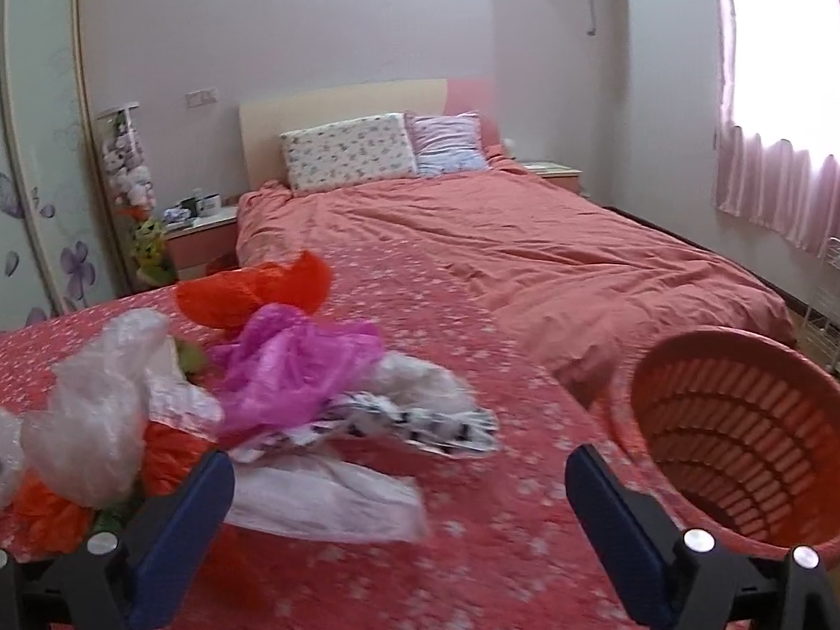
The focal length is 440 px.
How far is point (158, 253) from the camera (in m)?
2.149
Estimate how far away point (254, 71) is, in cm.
205.3
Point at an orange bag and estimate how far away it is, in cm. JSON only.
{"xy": [225, 300], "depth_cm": 37.4}
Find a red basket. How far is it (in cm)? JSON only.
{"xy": [756, 437], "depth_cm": 37.4}
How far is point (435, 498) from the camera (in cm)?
24.4
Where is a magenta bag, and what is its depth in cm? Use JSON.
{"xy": [288, 363], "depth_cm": 27.3}
